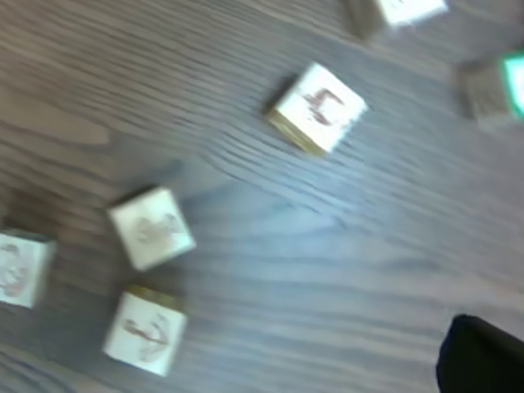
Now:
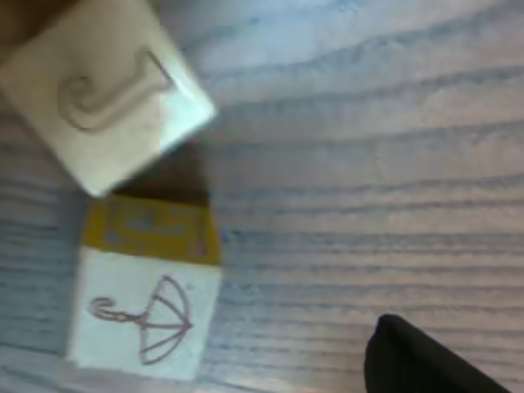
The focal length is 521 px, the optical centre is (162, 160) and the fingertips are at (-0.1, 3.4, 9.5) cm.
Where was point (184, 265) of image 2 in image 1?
[169, 310]
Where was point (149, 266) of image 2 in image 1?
[154, 307]
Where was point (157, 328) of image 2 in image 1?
[151, 341]
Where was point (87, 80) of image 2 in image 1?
[146, 221]
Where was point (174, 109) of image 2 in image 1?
[177, 238]
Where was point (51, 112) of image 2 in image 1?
[130, 231]
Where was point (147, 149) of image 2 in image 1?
[164, 253]
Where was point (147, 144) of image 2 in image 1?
[164, 251]
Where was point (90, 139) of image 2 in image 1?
[142, 244]
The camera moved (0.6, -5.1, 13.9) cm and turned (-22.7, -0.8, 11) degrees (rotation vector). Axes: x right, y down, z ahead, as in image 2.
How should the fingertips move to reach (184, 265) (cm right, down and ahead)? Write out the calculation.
Match in image 1: (169, 310)
Lens distortion: small
With the camera's turn undone = (169, 310) rotated by (22.7, 0.8, -11) degrees = (184, 96)
Parallax in y = 96 - 265 = -169 px
Pixels from centre = 96 - 160 = -64 px
Depth = (focal length * move down - pixels from centre * move ahead) / parallax = (521 * (-5.1) - (-64) * 13.9) / (-169) = (-2657.1 - (-889.6)) / (-169) = -1767.5 / (-169) = 10.5 cm
Right of the camera = (x - centre x) * depth / focal length = (184 - 162) * 10.5 / 521 = 0.4 cm
Down from the camera = (y - centre y) * depth / focal length = (265 - 160) * 10.5 / 521 = 2.1 cm
From the fingertips = (right, down, depth) - fingertips = (0.4, 2.1, 10.5) - (-0.1, 3.4, 9.5) = (0.5, -1.3, 1.0) cm
Would closing now pinch that exact spot? maybe
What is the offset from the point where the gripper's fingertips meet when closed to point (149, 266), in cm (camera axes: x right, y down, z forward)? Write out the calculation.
Match in image 1: (154, 307)
Lens distortion: small
With the camera's turn undone = (154, 307) rotated by (22.7, 0.8, -11) degrees = (169, 96)
Parallax in y = 96 - 266 = -170 px
Pixels from centre = 96 - 160 = -64 px
Depth = (focal length * move down - pixels from centre * move ahead) / parallax = (521 * (-5.1) - (-64) * 13.9) / (-170) = (-2657.1 - (-889.6)) / (-170) = -1767.5 / (-170) = 10.4 cm
Right of the camera = (x - centre x) * depth / focal length = (149 - 162) * 10.4 / 521 = -0.3 cm
Down from the camera = (y - centre y) * depth / focal length = (266 - 160) * 10.4 / 521 = 2.1 cm
From the fingertips = (right, down, depth) - fingertips = (-0.3, 2.1, 10.4) - (-0.1, 3.4, 9.5) = (-0.2, -1.3, 0.9) cm
Would closing now pinch that exact spot? maybe
